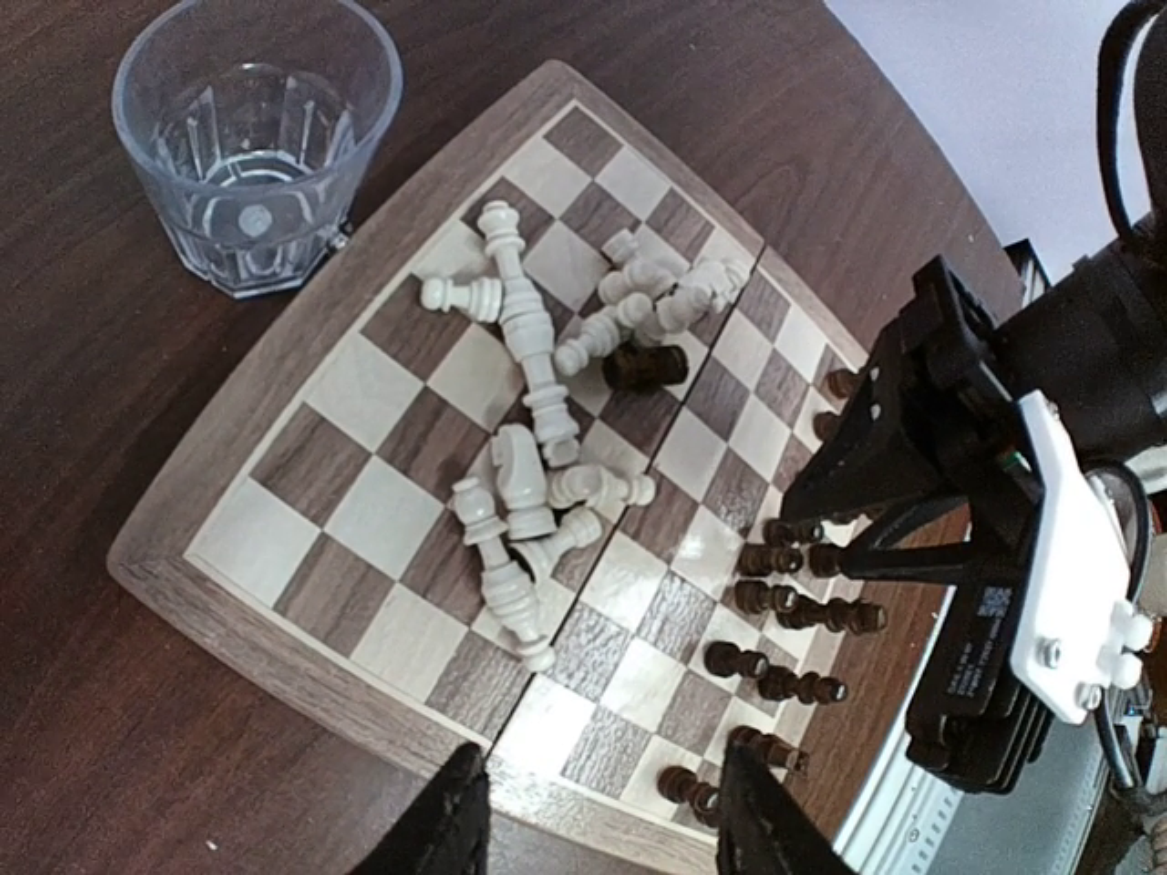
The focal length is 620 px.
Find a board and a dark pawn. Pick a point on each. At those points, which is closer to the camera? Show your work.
Board: pixel (294, 538), depth ≈ 17.8 cm
Dark pawn: pixel (633, 369), depth ≈ 23.3 cm
Depths: 17.8 < 23.3
Closer: board
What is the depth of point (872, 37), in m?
0.476
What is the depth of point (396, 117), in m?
0.239
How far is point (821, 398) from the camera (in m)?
0.300
